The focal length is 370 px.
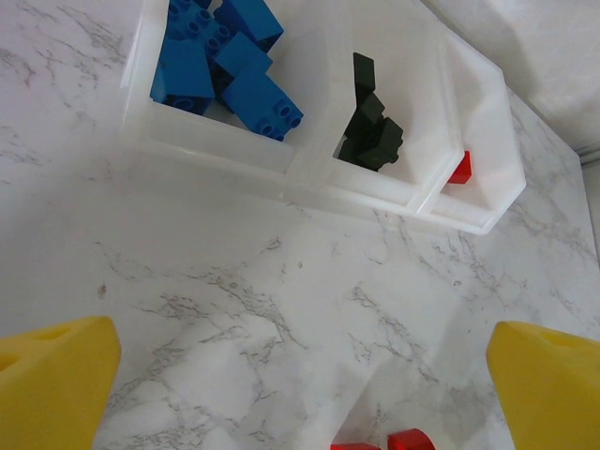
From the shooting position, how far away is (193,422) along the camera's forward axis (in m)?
0.21

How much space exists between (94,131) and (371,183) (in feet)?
0.63

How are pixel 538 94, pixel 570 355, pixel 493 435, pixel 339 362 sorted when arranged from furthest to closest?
pixel 538 94
pixel 493 435
pixel 339 362
pixel 570 355

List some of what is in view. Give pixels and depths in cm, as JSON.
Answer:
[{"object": "tray", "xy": [282, 172], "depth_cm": 24.8}]

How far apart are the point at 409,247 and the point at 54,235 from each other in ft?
0.95

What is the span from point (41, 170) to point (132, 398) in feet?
0.44

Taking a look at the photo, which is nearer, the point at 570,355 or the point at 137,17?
the point at 570,355

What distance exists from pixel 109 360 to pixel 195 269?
5.62 inches

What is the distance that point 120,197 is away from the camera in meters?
0.22

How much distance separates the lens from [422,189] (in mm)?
308

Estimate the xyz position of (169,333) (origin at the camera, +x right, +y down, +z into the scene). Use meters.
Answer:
(-0.076, 0.064, 0.214)

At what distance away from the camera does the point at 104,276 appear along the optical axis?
0.20 metres

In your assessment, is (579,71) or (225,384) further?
(579,71)

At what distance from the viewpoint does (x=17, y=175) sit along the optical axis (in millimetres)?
192

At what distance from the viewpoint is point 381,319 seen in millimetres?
312

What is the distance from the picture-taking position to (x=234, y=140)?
8.84 inches

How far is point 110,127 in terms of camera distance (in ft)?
0.74

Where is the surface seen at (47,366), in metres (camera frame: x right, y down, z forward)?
(-0.049, 0.028, 0.070)
